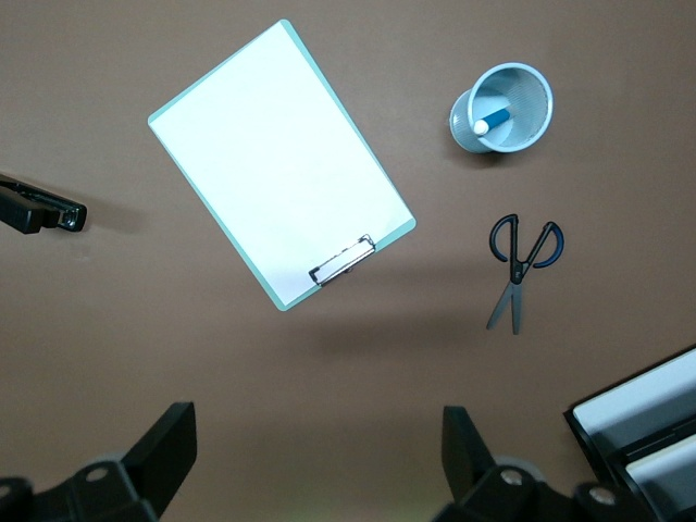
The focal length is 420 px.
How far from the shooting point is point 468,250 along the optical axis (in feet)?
1.844

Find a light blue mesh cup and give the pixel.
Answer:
[502,107]

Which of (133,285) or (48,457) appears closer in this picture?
(133,285)

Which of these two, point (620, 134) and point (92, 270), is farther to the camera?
point (92, 270)

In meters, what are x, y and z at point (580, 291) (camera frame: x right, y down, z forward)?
(0.312, 0.039, 0.568)

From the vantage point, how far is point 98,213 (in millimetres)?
565

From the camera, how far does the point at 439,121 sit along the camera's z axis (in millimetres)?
535

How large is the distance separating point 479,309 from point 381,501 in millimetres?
327

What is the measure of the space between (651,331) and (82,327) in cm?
79.7

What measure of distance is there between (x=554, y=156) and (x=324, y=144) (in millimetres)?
296

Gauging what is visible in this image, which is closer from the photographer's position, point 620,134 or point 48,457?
point 620,134

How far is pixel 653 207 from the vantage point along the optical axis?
1.793ft

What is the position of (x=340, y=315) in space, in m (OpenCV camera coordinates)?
(-0.013, 0.073, 0.581)

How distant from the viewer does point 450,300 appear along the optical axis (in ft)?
1.883

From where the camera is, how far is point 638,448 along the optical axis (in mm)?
490

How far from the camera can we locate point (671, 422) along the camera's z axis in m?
0.571

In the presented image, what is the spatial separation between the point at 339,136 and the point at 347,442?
0.431 metres

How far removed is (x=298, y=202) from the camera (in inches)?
21.83
